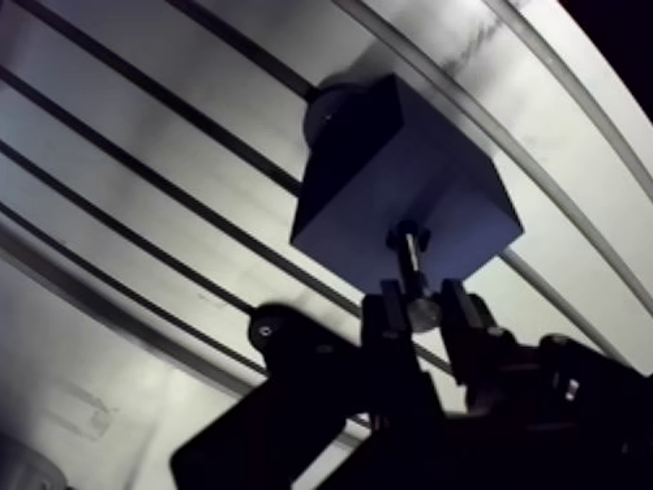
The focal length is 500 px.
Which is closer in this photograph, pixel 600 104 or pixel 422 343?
pixel 600 104

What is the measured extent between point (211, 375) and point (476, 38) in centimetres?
30.8

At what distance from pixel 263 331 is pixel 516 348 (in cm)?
23.6

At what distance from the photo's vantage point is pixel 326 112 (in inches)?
9.61

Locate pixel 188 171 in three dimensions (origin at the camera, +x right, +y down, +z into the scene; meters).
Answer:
(-0.080, -0.043, 0.281)

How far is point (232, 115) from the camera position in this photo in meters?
0.259

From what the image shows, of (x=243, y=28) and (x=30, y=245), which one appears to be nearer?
(x=243, y=28)

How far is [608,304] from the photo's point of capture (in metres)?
0.320

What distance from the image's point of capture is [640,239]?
0.286m

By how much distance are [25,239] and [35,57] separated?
5.67 inches

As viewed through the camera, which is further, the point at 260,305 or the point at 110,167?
the point at 260,305

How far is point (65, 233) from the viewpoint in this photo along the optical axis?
0.315 m

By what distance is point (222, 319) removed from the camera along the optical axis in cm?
35.2

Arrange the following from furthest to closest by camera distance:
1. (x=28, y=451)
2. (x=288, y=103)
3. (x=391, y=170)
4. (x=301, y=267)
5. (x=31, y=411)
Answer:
(x=28, y=451) → (x=31, y=411) → (x=301, y=267) → (x=288, y=103) → (x=391, y=170)

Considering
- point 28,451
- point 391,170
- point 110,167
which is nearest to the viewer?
point 391,170

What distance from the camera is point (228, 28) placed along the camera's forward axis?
23.8cm

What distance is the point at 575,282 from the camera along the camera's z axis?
0.310m

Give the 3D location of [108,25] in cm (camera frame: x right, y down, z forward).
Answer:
(-11.6, -11.7, 22.9)

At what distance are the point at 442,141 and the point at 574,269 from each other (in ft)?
0.530

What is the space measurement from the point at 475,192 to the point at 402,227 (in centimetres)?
3.4

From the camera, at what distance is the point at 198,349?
0.376m

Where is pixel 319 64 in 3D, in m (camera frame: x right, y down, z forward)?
(-0.003, -0.090, 0.239)

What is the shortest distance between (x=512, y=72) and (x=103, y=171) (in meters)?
0.241
